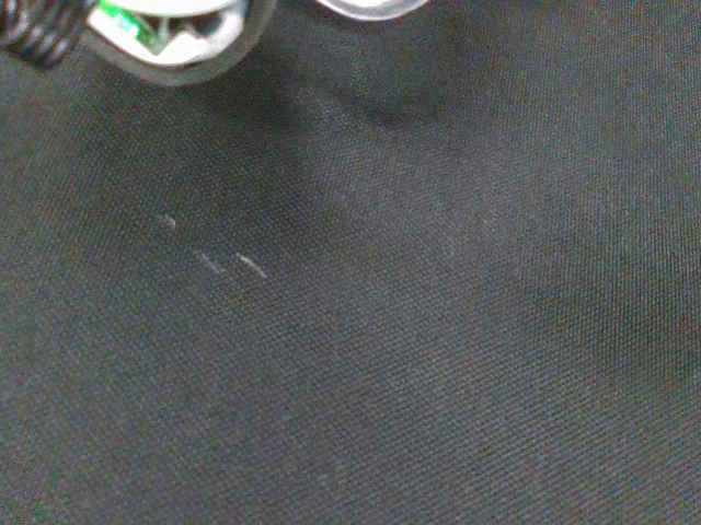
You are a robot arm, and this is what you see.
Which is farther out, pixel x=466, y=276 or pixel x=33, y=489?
pixel x=466, y=276
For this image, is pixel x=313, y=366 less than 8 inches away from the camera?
yes
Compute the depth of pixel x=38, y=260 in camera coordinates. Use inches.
3.9
